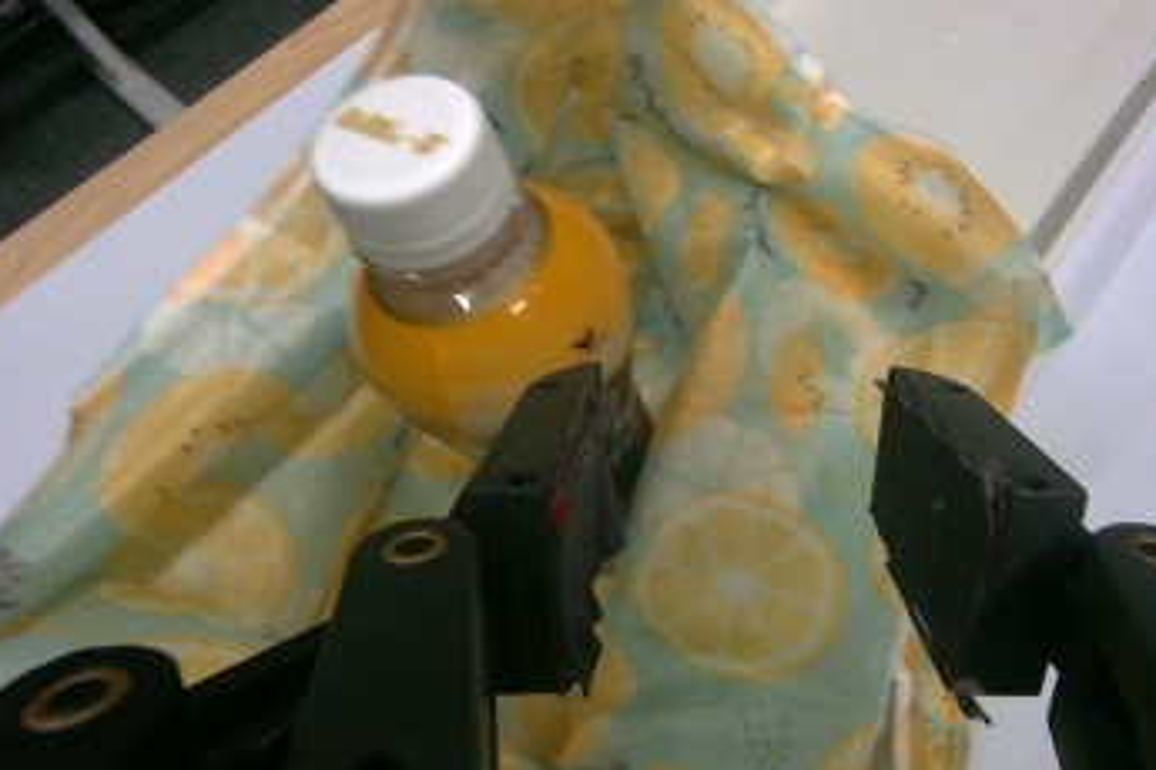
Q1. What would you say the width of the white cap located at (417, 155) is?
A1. ~2.8 centimeters

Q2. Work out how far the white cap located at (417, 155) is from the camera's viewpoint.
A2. ~11.4 centimeters

